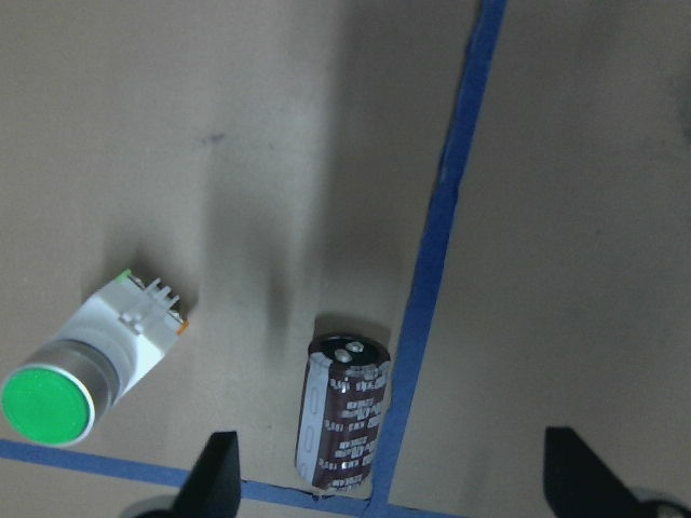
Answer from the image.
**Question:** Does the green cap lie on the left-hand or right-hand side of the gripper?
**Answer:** Left

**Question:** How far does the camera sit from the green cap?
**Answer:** 14 centimetres

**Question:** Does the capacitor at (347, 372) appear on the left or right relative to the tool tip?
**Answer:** Left

